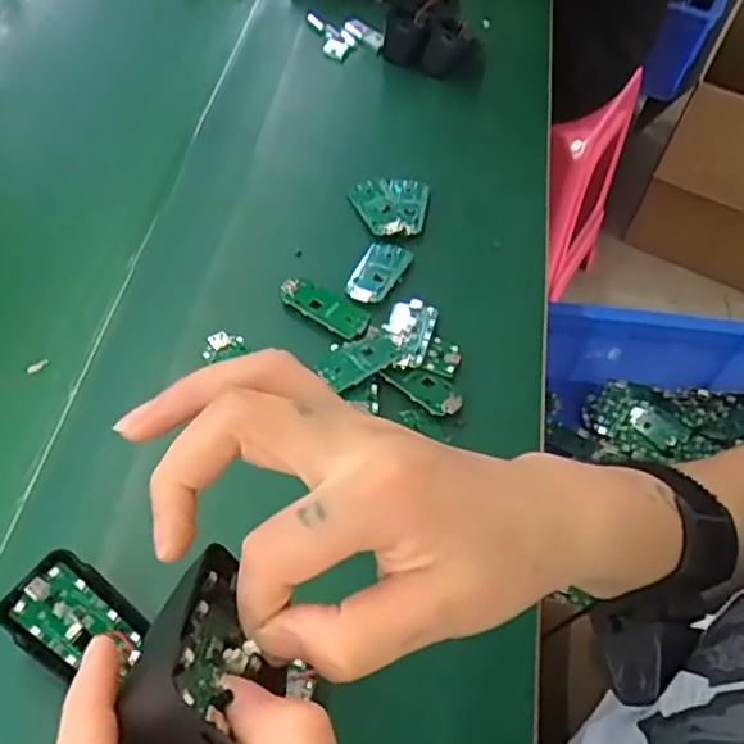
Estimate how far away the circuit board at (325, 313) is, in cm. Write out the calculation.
Endpoints: (283, 283), (364, 332)
Actual size ≈ 6.6 cm
Size in the image = √((364 − 283)² + (332 − 283)²) = 95 px
Focal length ≈ 740 px
Depth = focal length × actual size ÷ size in the image = 740 × 6.6 ÷ 95 = 51.4 cm
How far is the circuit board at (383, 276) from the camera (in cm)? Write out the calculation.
Endpoints: (396, 244), (358, 301)
Actual size ≈ 5.0 cm
Size in the image = √((396 − 358)² + (301 − 244)²) = 69 px
Depth = focal length × actual size ÷ size in the image = 740 × 5.0 ÷ 69 = 53.6 cm
